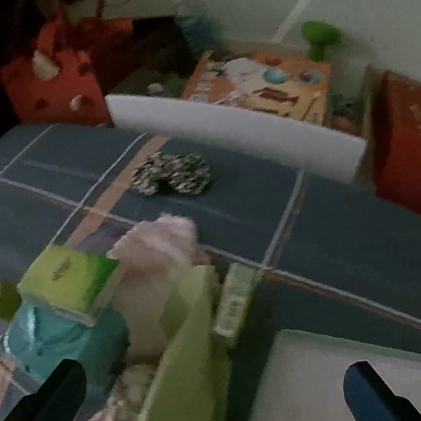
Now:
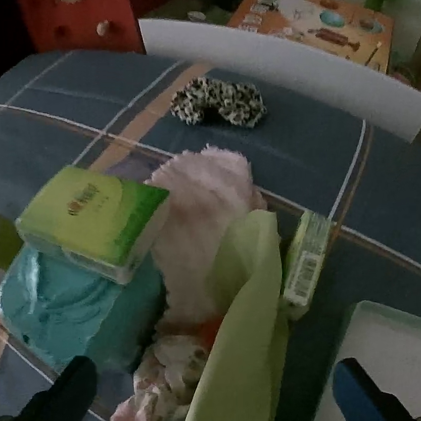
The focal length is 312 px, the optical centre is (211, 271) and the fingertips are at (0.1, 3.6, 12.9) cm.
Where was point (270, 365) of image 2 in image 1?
[210, 383]
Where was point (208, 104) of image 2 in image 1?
[161, 178]
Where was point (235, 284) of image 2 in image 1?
[178, 324]
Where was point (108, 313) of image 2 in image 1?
[83, 347]
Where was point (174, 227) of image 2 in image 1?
[134, 283]
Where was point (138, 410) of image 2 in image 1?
[107, 416]
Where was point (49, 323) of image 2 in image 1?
[43, 355]
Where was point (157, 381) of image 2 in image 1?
[123, 398]
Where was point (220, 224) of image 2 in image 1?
[169, 278]
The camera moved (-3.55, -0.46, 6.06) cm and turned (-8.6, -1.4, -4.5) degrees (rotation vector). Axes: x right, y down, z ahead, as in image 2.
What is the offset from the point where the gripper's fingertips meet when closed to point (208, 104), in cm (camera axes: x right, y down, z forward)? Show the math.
In image 1: (161, 178)
Lens distortion: too large to triangulate
Estimated depth: about 25.8 cm
Right of the camera: about -0.3 cm
Down from the camera: about -15.4 cm
Offset = (right, down, depth) - fingertips = (-0.3, -15.4, 25.8) - (0.1, 3.6, 12.9) = (-0.4, -19.0, 12.9) cm
Would closing now pinch that exact spot? no
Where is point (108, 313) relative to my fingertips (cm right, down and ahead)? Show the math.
In image 1: (83, 347)
Lens distortion: too large to triangulate
Estimated depth: about 14.0 cm
Right of the camera: about -4.9 cm
Down from the camera: about 2.0 cm
Offset = (right, down, depth) - fingertips = (-4.9, 2.0, 14.0) - (0.1, 3.6, 12.9) = (-5.0, -1.6, 1.1) cm
Would closing now pinch that exact spot? maybe
